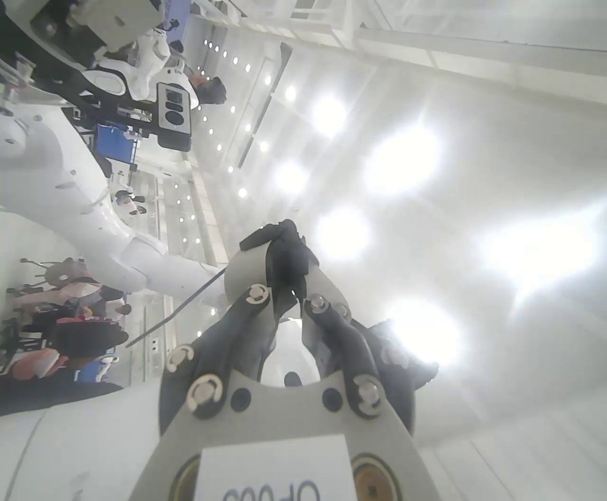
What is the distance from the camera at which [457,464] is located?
3613 mm

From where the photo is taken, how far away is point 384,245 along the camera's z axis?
418.9 cm

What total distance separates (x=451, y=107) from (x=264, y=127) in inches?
187.00

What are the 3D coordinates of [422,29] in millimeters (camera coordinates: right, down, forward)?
(2651, -4443, 4274)

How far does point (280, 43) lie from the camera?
6.196 metres

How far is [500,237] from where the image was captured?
11.562 ft

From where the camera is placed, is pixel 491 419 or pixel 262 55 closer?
pixel 491 419

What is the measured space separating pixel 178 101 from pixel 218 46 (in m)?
9.804

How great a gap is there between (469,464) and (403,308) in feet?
8.826

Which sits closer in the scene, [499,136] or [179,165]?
[499,136]

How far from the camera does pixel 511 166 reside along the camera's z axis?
11.574 ft

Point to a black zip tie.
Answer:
[193,296]

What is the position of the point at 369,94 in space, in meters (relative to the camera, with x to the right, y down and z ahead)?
(1.750, -3.463, 4.748)

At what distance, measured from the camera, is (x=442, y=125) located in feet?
13.111

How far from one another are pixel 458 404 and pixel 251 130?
329.21 inches

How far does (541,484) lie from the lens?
312.2 cm

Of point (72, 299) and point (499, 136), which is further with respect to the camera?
point (499, 136)

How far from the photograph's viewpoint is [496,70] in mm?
3680
